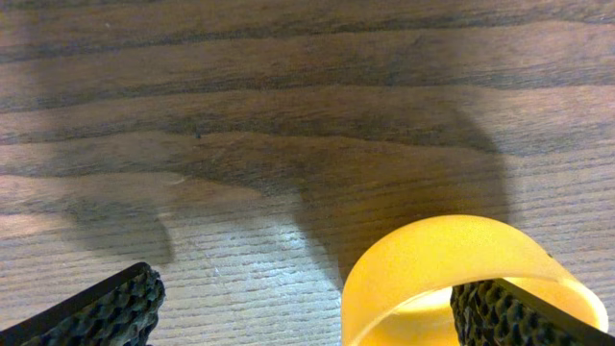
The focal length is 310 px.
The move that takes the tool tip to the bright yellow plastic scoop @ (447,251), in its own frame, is 3.5 cm to the right, 2.2 cm up and 1.1 cm back.
